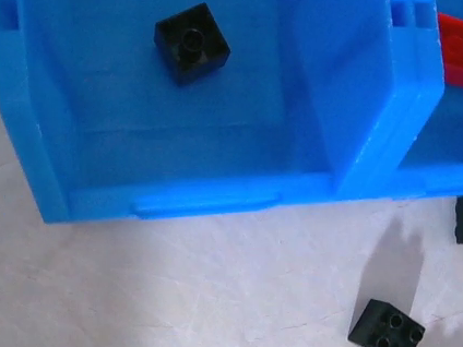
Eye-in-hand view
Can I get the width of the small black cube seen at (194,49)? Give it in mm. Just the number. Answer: 35
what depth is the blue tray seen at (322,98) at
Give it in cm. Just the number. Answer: 21.9
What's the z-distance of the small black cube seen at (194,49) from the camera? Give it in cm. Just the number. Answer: 23.6
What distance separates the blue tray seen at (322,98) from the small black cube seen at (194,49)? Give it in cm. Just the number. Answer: 7.6
